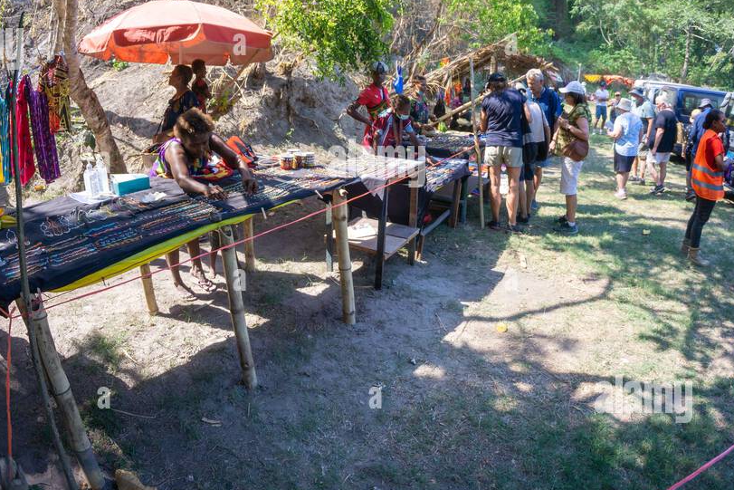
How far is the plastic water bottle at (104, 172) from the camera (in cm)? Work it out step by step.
Edge pixels: (98, 155), (105, 192)
Physical size ≈ 30.1 cm
Size in the image = √((105 − 98)² + (192 − 155)²) = 38 px
Focal length ≈ 640 px
Distance = focal length × physical size ÷ size in the image = 640 × 30.1 ÷ 38 = 506.9 cm
